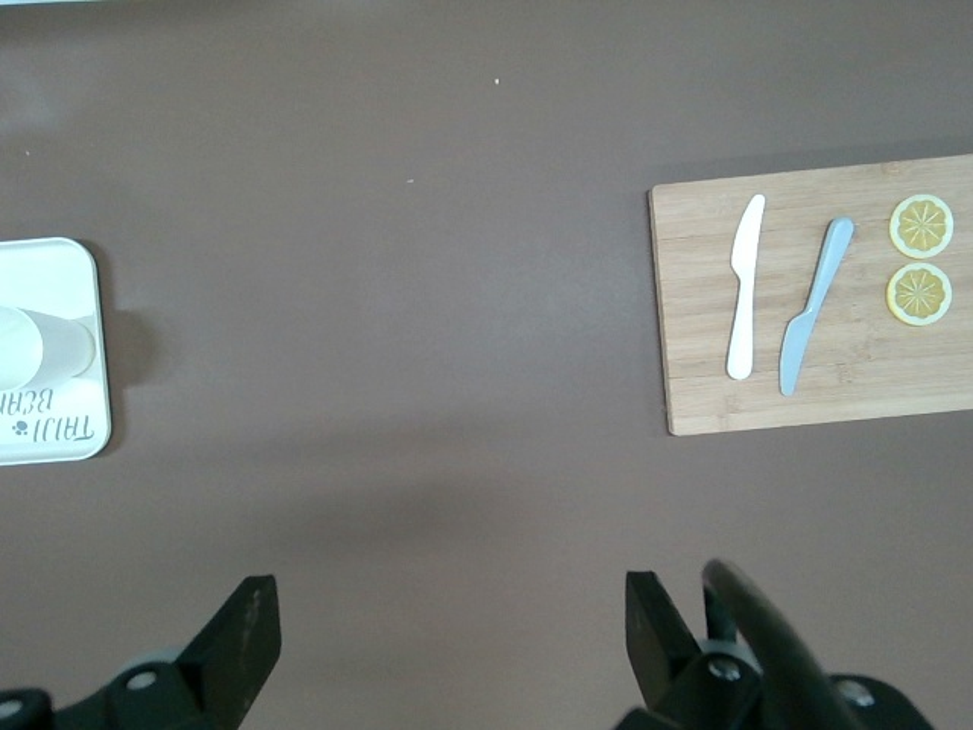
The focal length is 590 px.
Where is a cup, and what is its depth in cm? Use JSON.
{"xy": [38, 350], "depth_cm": 54.5}
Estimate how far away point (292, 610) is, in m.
0.59
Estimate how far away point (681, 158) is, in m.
0.56
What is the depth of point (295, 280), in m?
0.58
